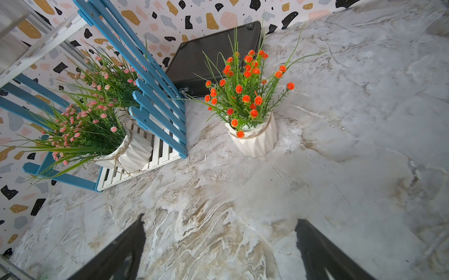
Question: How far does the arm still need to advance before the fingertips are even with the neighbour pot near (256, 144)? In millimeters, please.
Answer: 183 mm

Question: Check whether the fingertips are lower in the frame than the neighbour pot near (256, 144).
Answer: yes

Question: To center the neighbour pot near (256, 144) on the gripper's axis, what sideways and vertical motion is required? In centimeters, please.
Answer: 6 cm right, 4 cm down

